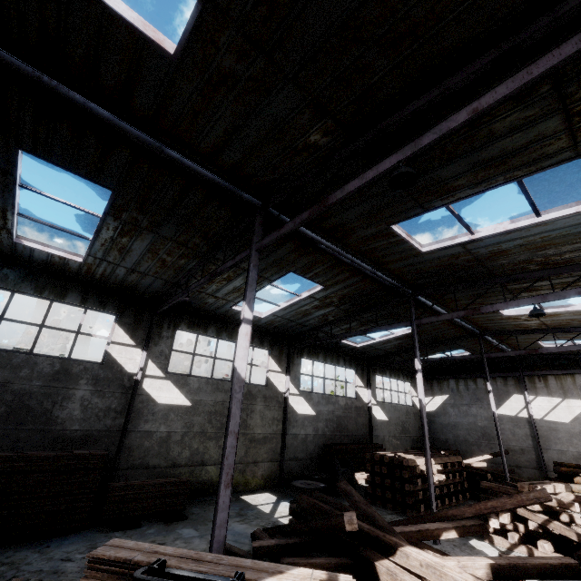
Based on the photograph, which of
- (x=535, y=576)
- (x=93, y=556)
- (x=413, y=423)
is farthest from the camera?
(x=413, y=423)

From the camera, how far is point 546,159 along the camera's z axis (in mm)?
5422

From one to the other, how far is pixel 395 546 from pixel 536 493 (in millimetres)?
3849

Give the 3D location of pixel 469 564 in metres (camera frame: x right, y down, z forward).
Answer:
(3.25, 4.96, 5.26)

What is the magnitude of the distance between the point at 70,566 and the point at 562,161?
13340 mm

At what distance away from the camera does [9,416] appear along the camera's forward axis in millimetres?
9336

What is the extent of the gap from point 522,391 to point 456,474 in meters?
11.1

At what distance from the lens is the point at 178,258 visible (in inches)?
405

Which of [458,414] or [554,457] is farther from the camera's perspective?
[458,414]

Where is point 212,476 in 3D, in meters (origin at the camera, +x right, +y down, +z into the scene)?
(-3.46, 8.27, 12.95)

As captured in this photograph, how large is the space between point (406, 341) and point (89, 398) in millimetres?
17134

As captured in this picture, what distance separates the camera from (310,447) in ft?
55.5

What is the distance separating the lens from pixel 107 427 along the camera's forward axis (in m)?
10.9

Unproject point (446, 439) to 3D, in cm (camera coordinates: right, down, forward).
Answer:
(1276, 1224, 2381)

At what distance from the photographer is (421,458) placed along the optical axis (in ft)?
43.3

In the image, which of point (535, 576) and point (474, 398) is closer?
point (535, 576)

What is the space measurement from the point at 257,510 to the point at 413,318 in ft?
32.2

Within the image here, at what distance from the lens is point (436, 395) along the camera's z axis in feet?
83.4

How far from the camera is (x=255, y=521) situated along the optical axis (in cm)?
1012

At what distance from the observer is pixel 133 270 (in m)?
11.0

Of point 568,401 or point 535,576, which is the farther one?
point 568,401

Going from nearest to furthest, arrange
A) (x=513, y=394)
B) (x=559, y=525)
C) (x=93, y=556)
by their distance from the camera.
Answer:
(x=93, y=556), (x=559, y=525), (x=513, y=394)

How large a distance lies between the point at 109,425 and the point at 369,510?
9.71 metres
